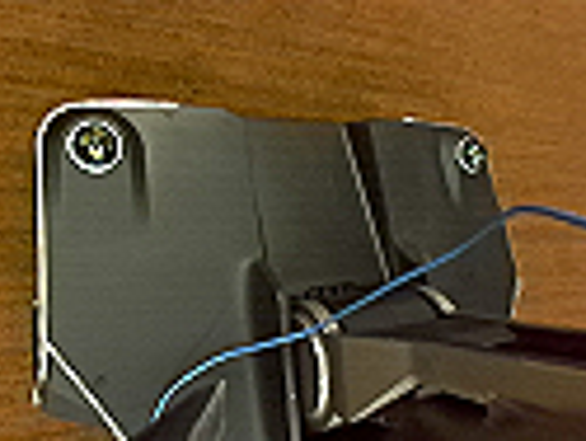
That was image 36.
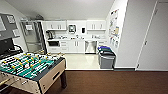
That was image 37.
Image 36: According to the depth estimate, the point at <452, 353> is 30.6 cm from the camera.
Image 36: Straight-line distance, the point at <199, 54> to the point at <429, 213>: 51.2 cm.
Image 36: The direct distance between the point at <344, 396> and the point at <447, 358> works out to 11.7 cm.
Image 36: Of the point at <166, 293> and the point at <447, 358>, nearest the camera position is the point at <447, 358>.
